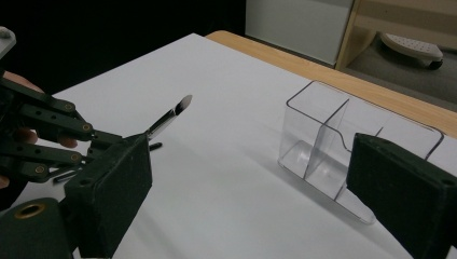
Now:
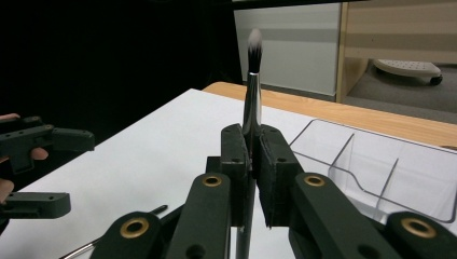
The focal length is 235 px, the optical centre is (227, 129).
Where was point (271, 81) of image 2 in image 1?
[273, 39]
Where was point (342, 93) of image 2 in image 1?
[342, 63]
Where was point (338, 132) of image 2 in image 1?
[335, 95]
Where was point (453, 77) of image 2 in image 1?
[451, 64]
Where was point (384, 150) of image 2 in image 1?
[372, 118]
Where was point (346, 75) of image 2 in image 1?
[350, 45]
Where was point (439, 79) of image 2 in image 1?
[438, 64]
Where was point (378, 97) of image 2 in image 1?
[376, 73]
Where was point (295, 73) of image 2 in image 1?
[300, 35]
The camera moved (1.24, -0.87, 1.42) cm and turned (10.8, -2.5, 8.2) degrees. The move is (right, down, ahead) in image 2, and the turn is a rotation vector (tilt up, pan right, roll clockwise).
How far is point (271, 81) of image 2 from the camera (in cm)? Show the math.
Same point in image 1: (273, 39)
Lens distortion: small
Corrected for the turn = (273, 39) rotated by (-10.8, 2.5, -8.2) degrees = (271, 80)
Disparity in y = 80 - 81 = -1 px, too small to triangulate
Estimated depth ~ 171.7 cm
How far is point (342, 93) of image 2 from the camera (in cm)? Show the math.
Same point in image 1: (342, 63)
Lens distortion: small
Corrected for the turn = (342, 63) rotated by (-10.8, 2.5, -8.2) degrees = (343, 92)
Disparity in x = 343 - 342 = 1 px, too small to triangulate
Estimated depth ~ 147.7 cm
